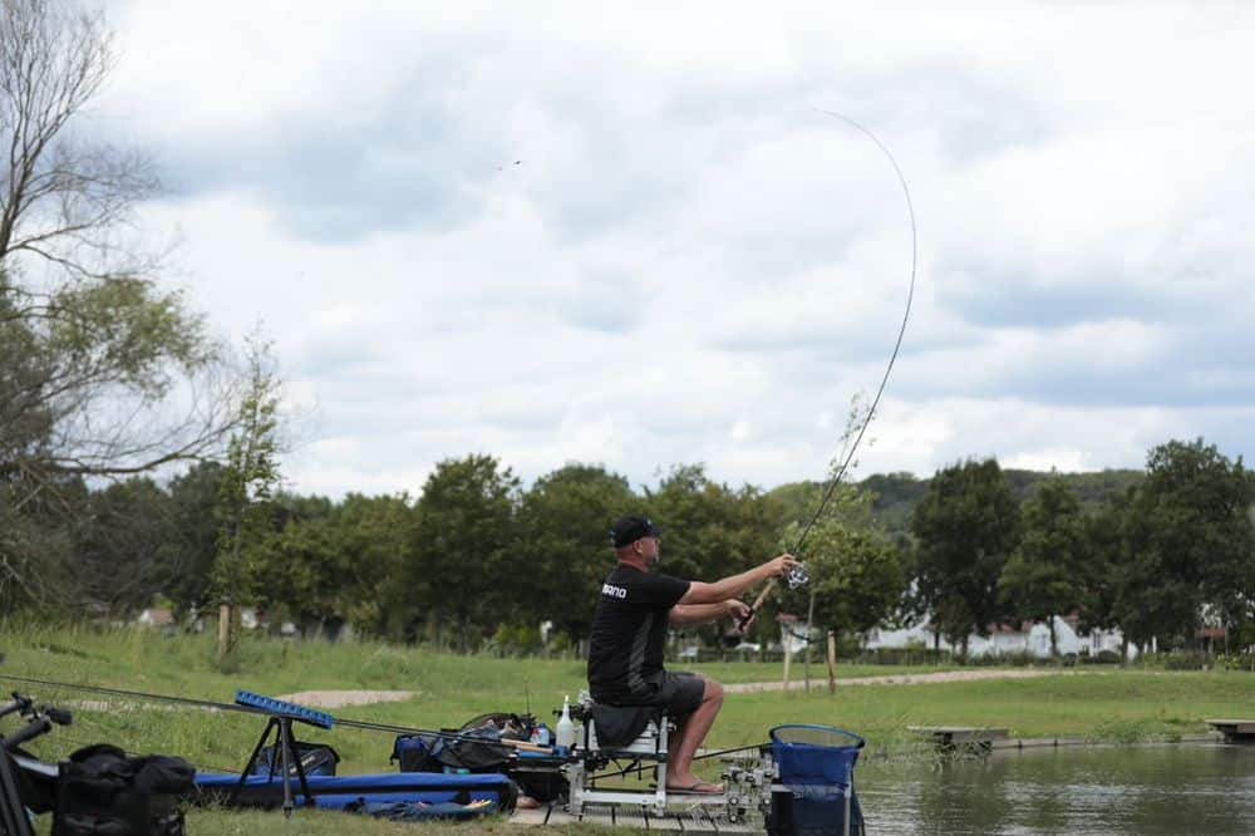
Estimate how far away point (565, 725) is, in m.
9.05
